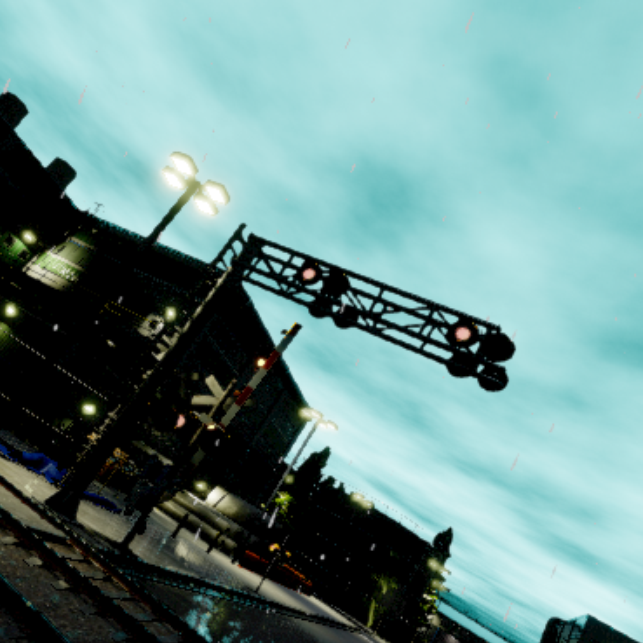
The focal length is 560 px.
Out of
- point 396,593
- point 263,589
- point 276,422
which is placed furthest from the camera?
point 396,593

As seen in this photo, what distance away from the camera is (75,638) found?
727 centimetres

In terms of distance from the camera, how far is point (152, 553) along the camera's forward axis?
16441 millimetres

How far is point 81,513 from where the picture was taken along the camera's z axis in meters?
15.2

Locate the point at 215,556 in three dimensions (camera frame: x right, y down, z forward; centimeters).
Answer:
(-562, 1227, 2838)

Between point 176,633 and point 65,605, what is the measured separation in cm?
265

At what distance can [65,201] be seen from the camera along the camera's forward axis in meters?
42.3

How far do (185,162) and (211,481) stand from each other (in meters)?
33.9

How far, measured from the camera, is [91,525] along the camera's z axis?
47.4ft

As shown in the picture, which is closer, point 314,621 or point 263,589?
point 263,589

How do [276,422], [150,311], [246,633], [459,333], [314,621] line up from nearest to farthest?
[459,333] < [246,633] < [314,621] < [150,311] < [276,422]

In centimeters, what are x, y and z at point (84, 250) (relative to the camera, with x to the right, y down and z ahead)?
(-1800, -529, 4144)

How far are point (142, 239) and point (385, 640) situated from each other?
55014 mm

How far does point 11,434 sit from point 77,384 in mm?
4530

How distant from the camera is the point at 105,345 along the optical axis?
34290 mm

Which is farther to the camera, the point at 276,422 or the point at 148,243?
the point at 276,422

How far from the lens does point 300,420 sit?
56336 mm

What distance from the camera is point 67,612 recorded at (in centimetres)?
781

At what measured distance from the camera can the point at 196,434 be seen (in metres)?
14.9

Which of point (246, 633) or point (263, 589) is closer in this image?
point (246, 633)

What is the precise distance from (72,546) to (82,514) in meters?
4.05

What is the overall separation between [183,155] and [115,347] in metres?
21.6

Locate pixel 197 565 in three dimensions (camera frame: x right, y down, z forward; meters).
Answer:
(-4.71, 9.19, 20.47)
